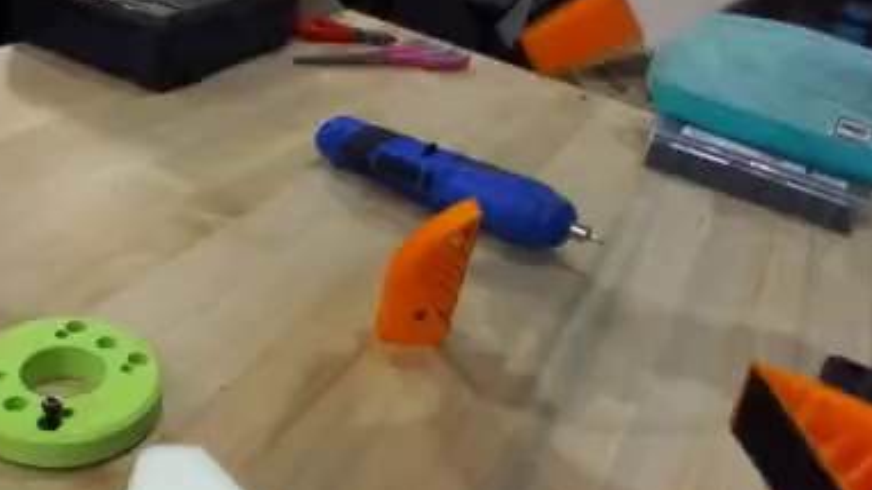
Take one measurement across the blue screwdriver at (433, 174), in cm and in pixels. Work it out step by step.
Physical size ≈ 22.2 cm
Edge pixels: (321, 128), (596, 242)
Size in pixels = √((596 - 321)² + (242 - 128)²) = 298 px
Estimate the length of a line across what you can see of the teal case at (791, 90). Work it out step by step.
Physical size ≈ 11.6 cm
Edge pixels: (770, 152), (812, 33)
Size in pixels = √((812 - 770)² + (152 - 33)²) = 126 px
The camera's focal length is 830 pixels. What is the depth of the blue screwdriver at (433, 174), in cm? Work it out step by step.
Distance = focal length · physical size / size in pixels = 830 · 22.2 / 298 = 61.8 cm
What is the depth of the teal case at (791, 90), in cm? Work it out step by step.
Distance = focal length · physical size / size in pixels = 830 · 11.6 / 126 = 76.4 cm
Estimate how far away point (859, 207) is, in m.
0.72
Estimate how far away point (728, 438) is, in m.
0.47
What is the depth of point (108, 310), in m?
0.46
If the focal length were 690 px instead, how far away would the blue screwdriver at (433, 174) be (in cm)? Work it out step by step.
Distance = focal length · physical size / size in pixels = 690 · 22.2 / 298 = 51.4 cm
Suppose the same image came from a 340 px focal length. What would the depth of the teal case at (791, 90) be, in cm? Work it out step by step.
Distance = focal length · physical size / size in pixels = 340 · 11.6 / 126 = 31.3 cm
